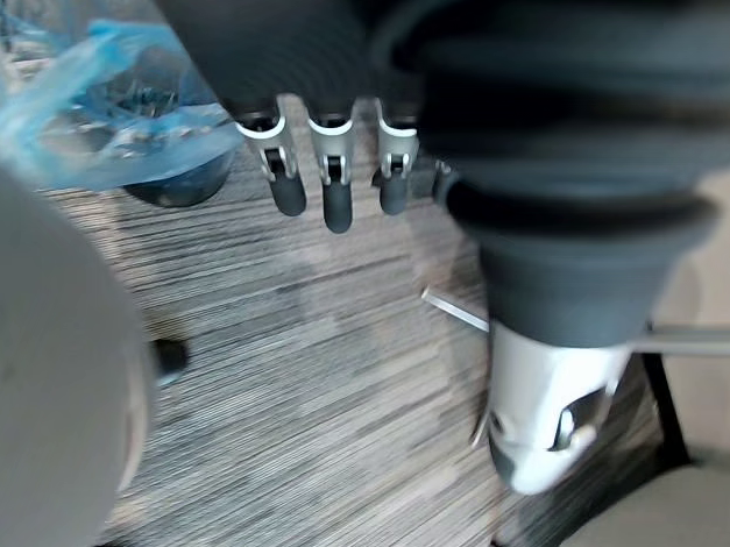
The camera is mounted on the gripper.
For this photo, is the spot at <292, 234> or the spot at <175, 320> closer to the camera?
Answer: The spot at <175, 320>.
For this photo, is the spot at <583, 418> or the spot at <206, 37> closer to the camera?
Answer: The spot at <206, 37>.
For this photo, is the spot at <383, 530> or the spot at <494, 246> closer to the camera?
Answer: The spot at <494, 246>.
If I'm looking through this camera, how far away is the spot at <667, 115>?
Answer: 1.6 in.
